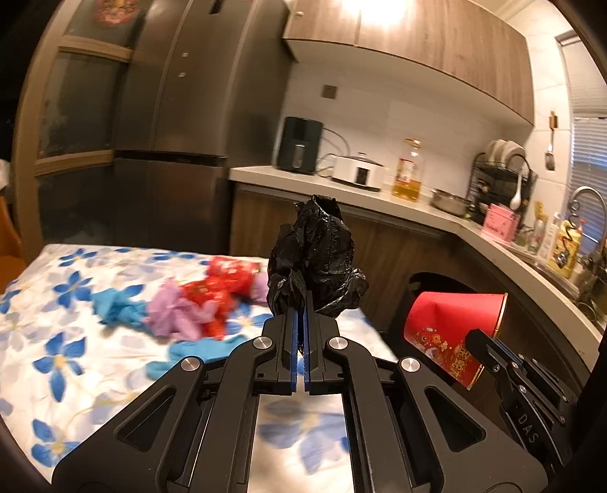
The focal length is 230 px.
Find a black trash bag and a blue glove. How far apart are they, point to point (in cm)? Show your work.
Black trash bag: at (313, 252), depth: about 12.7 cm
Blue glove: at (209, 350), depth: about 22.2 cm
Difference in the image plane: about 15.7 cm
Depth difference = 22.2 - 12.7 = 9.5 cm
Total distance = sqrt(difference in the image plane^2 + depth difference^2) = sqrt(15.7^2 + 9.5^2) = 18.4 cm
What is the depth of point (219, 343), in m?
0.231
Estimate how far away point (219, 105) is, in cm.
69.8
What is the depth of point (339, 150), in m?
1.303
